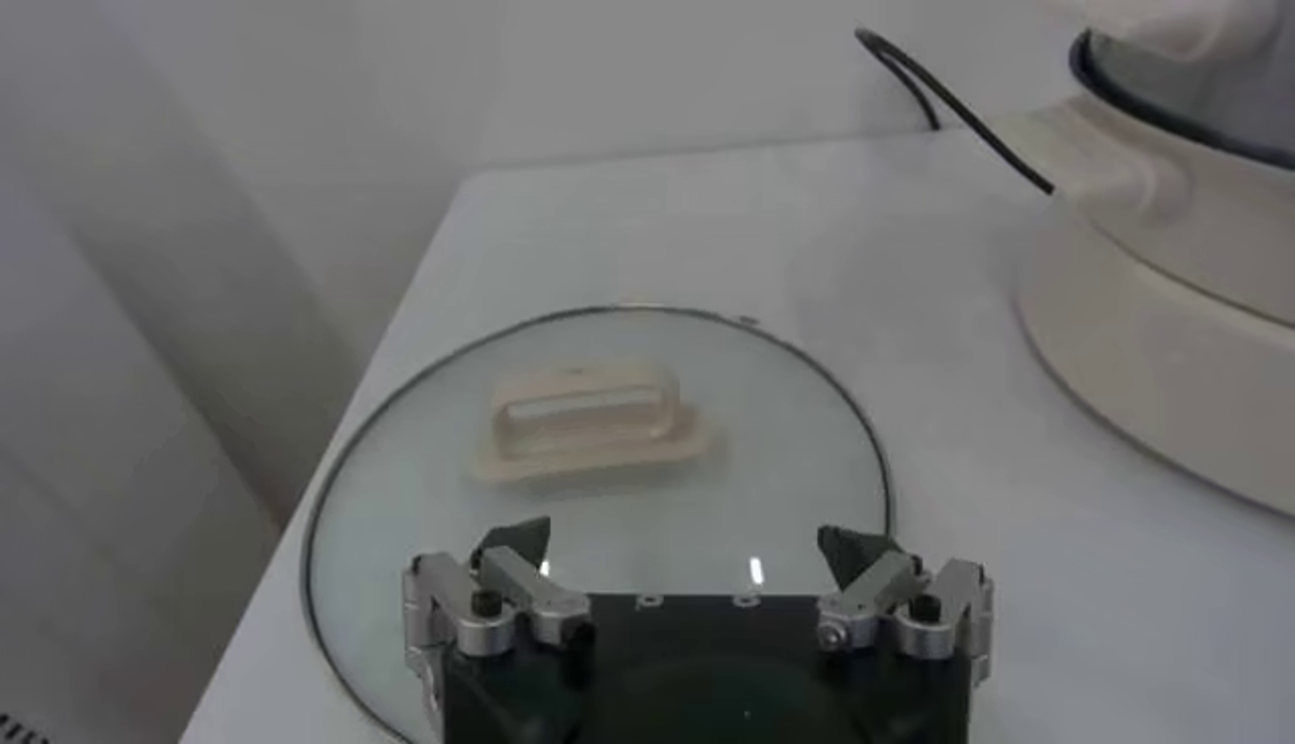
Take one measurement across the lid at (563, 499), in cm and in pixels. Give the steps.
Physical size ~ 28.9 cm
Edges: (304, 597), (845, 393)
Size in the image = sqrt((845 - 304)**2 + (597 - 393)**2) = 578 px
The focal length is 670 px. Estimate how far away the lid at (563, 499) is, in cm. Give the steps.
Distance from the camera = focal length * physical size / size in the image = 670 * 28.9 / 578 = 33.5 cm
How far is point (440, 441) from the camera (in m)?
0.362
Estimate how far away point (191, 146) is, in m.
0.612
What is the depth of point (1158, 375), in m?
0.307
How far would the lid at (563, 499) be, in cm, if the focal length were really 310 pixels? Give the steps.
Distance from the camera = focal length * physical size / size in the image = 310 * 28.9 / 578 = 15.5 cm
